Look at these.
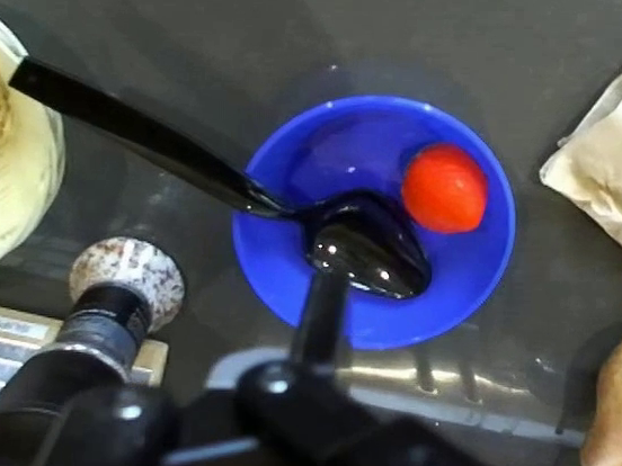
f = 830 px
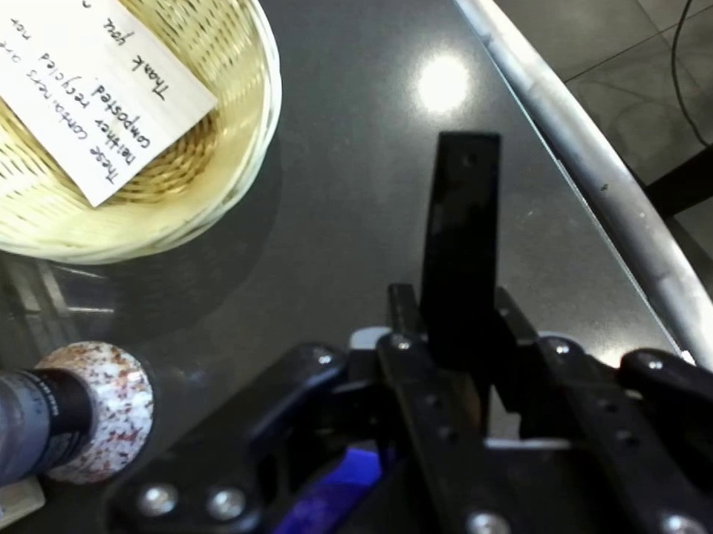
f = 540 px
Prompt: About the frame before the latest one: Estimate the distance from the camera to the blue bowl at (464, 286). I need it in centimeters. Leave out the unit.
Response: 43.3

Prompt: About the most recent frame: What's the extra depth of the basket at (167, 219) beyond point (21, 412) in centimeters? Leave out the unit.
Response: 5.2

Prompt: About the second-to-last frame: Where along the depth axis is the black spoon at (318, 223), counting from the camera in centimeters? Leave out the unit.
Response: 43.3

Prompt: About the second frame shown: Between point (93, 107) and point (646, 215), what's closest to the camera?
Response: point (93, 107)

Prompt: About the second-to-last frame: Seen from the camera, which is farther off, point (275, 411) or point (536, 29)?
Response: point (536, 29)

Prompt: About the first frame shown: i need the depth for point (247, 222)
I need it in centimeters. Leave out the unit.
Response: 42.2

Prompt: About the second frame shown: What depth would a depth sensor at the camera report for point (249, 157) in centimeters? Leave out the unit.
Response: 21.7

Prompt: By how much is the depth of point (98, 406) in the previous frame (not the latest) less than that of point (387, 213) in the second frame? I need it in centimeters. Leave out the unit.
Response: 15.3

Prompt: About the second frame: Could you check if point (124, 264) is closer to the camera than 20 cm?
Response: No.

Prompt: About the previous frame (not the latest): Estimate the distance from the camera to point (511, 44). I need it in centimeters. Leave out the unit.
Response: 40.8

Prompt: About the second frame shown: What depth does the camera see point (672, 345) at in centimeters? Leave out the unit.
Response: 24.7

